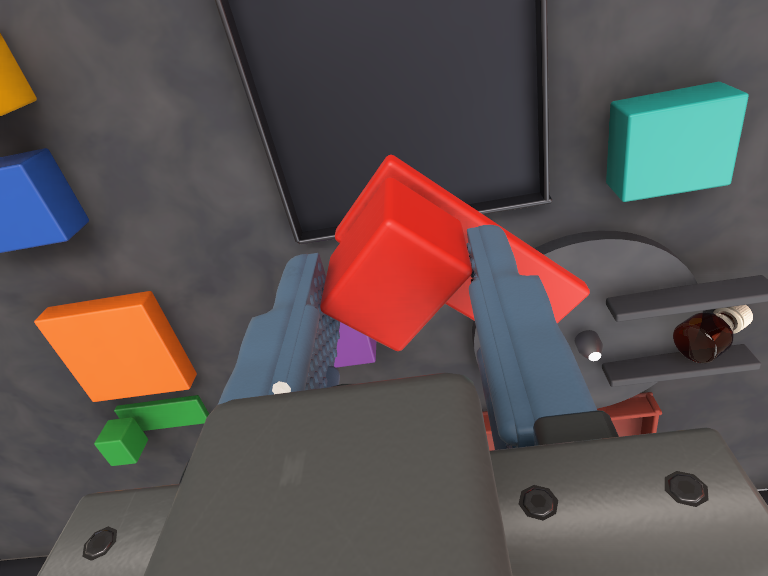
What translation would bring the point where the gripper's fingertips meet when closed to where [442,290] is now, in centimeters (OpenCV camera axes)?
(1.1, 0.4, -2.3)

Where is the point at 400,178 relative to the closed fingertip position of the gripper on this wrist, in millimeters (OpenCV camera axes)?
(0, -32, 2)

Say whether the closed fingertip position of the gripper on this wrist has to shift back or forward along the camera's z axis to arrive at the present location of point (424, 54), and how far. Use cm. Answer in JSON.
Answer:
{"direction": "forward", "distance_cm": 16.3}

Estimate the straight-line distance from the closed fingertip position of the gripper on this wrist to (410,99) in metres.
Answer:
0.217

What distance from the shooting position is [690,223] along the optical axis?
38.9cm

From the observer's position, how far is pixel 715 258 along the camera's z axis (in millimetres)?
406

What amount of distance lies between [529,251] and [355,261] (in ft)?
0.241

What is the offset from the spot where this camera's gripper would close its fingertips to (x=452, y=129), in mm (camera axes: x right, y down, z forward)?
(42, -106, 189)

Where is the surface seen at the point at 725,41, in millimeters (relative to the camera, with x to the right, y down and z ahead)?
(215, -155, 317)

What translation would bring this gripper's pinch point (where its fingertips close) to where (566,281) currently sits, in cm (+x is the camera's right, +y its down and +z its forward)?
(6.1, 0.1, 2.3)

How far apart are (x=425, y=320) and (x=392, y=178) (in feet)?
0.138

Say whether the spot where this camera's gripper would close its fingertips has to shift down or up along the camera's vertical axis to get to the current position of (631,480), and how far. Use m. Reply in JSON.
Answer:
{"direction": "down", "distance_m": 0.028}

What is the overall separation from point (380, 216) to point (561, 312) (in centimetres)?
9.4

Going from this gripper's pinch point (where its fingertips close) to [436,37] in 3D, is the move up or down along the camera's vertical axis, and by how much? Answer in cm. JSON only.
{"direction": "up", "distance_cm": 15.3}

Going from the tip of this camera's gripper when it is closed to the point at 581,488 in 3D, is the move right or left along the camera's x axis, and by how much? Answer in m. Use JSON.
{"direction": "right", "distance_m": 0.020}

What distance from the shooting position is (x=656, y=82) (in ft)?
1.088

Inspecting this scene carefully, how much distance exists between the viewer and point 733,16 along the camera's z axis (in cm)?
31.0

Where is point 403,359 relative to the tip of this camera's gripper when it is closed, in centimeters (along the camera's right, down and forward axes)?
(1.3, 7.0, 31.5)

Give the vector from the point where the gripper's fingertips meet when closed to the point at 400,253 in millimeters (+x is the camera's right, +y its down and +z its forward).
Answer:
(-1, -6, -30)

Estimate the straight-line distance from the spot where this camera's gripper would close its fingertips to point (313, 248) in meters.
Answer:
0.258
